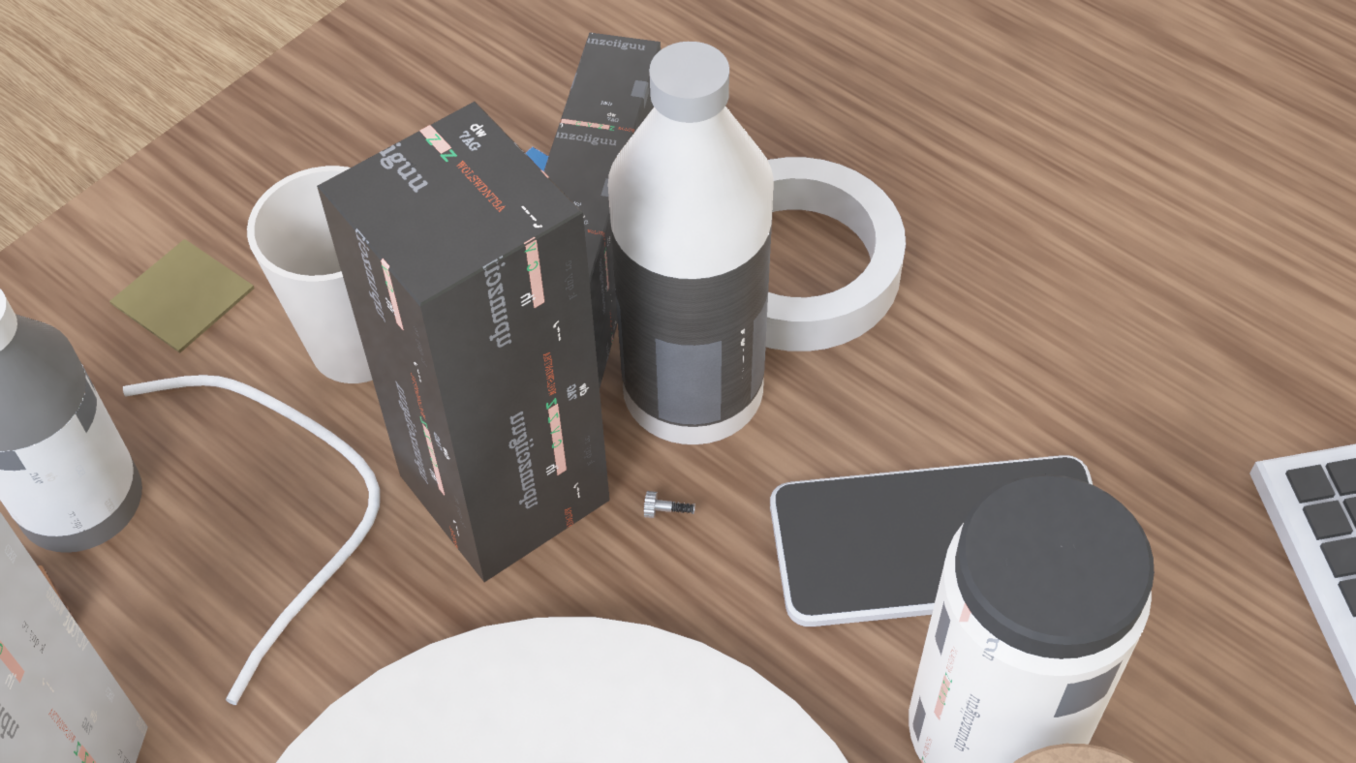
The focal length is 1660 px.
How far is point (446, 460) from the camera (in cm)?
66.6
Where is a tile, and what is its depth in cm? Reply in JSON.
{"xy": [182, 295], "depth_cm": 82.8}
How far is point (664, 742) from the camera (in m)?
0.683
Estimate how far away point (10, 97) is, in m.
2.023
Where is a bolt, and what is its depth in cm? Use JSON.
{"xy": [664, 505], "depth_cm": 74.8}
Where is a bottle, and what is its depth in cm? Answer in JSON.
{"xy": [691, 255], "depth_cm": 66.2}
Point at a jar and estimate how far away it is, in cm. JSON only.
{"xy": [1031, 622], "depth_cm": 55.5}
